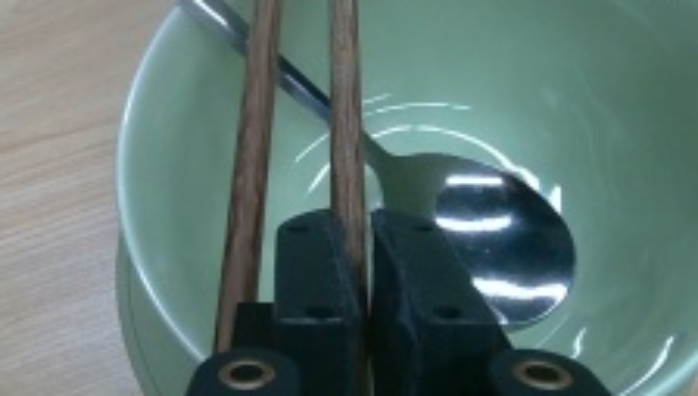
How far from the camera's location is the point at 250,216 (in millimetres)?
96

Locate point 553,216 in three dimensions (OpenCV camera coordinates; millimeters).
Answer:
(48, 5, 166)

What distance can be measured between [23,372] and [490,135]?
0.147m

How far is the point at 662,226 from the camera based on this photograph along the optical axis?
148 mm

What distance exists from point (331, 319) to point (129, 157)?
0.069 metres

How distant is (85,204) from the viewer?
0.673 ft

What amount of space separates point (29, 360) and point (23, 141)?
7.5 centimetres

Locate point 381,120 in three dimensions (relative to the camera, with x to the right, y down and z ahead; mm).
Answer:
(9, -22, 193)

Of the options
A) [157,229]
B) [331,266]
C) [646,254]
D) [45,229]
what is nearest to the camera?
[331,266]

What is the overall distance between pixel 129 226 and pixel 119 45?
130mm

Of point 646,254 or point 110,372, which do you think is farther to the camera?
point 110,372

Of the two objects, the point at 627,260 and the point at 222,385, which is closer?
the point at 222,385

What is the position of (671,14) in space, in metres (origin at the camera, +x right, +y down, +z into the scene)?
(0.064, -0.036, 0.142)

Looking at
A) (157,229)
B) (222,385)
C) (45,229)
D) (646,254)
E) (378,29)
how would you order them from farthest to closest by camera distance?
(45,229) → (378,29) → (646,254) → (157,229) → (222,385)

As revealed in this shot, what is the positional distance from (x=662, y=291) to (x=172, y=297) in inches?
3.72

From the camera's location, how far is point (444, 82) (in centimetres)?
18.8

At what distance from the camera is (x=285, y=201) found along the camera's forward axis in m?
0.185

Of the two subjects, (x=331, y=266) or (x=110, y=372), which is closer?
(x=331, y=266)

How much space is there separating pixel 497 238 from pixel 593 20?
0.176 feet

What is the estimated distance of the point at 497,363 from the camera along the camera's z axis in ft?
0.244

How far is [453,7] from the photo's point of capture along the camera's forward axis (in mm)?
174

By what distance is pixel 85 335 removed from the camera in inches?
7.34

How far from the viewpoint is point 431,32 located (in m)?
0.179
